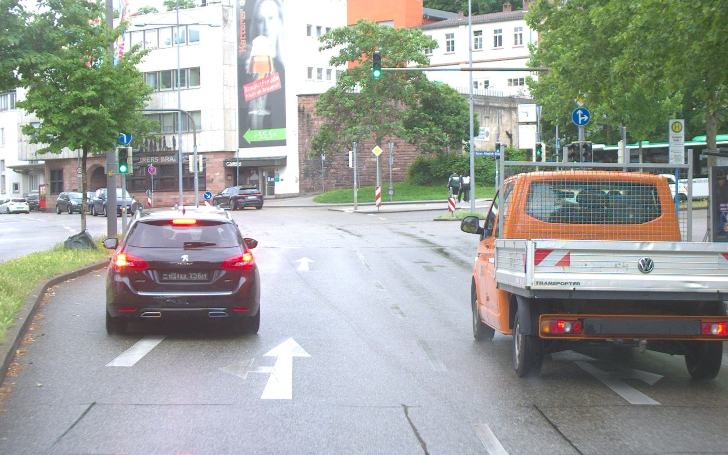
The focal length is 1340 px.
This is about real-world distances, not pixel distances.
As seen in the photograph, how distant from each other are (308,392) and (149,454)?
2883 millimetres

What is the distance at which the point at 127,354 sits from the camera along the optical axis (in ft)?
45.7

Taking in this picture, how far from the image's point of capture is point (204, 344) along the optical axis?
1486 cm

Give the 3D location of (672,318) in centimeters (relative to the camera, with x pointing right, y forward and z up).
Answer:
(282, 1229, -82)

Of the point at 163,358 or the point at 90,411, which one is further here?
the point at 163,358

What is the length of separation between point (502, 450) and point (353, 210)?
62.3 meters

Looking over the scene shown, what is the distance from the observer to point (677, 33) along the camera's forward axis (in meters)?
26.8

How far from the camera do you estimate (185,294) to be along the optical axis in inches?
569

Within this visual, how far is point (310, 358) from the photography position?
13.6 metres

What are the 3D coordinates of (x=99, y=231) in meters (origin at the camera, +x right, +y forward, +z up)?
(-6.74, 34.24, -0.10)

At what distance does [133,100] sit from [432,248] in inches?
416

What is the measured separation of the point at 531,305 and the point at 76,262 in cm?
1661

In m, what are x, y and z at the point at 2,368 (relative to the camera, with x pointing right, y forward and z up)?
(-3.13, 11.62, -1.21)

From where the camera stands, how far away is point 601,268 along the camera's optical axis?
10661 mm

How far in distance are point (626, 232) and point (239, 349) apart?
14.3 ft

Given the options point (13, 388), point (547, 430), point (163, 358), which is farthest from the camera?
point (163, 358)

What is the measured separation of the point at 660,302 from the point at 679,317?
233 millimetres

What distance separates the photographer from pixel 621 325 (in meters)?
11.0

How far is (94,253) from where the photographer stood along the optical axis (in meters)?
32.5

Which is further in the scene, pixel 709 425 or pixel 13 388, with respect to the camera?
pixel 13 388

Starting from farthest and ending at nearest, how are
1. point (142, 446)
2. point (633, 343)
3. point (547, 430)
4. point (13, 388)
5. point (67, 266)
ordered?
1. point (67, 266)
2. point (13, 388)
3. point (633, 343)
4. point (547, 430)
5. point (142, 446)

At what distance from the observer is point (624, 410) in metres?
10.5

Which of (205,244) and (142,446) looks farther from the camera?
(205,244)
